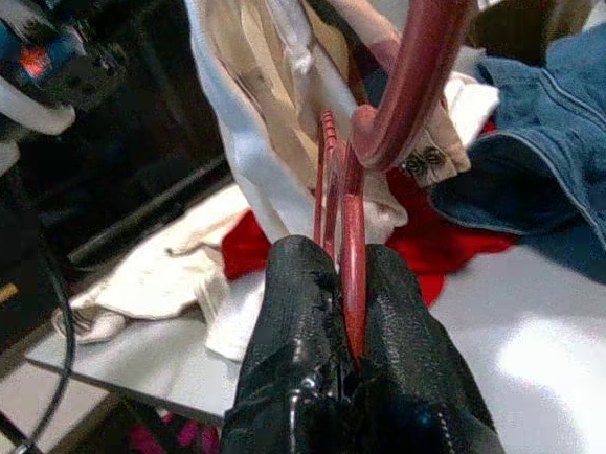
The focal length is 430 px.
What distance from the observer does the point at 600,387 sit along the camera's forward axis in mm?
179

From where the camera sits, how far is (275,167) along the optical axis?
0.756ft

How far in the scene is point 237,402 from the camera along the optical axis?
6.0 cm

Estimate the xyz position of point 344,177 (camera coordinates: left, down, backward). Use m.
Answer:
(-0.009, -0.010, -0.086)

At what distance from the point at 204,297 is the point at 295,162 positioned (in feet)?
0.64

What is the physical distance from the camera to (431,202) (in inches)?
11.89

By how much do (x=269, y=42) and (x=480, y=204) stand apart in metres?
0.18

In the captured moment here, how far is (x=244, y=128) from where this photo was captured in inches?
8.92

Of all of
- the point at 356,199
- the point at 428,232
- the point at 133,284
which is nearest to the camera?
the point at 356,199

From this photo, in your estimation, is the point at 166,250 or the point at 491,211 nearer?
the point at 491,211

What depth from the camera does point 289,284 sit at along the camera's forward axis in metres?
0.07

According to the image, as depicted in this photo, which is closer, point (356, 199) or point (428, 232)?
point (356, 199)

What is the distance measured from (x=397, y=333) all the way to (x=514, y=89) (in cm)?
41.7

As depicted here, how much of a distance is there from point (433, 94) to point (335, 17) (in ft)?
0.54

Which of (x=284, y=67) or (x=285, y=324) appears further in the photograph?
(x=284, y=67)

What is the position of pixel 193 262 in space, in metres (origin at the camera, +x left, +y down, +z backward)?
(0.128, 0.041, -0.496)

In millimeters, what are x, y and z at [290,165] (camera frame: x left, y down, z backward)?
(7, -34, -234)

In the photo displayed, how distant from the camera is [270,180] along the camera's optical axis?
238mm

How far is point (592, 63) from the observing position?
12.24 inches

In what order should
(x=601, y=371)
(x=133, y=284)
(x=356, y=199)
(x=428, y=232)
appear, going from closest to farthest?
1. (x=356, y=199)
2. (x=601, y=371)
3. (x=428, y=232)
4. (x=133, y=284)

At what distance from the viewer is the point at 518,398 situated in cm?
19.0

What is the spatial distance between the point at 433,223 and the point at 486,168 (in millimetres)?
59

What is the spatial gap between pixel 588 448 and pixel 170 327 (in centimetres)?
33.6
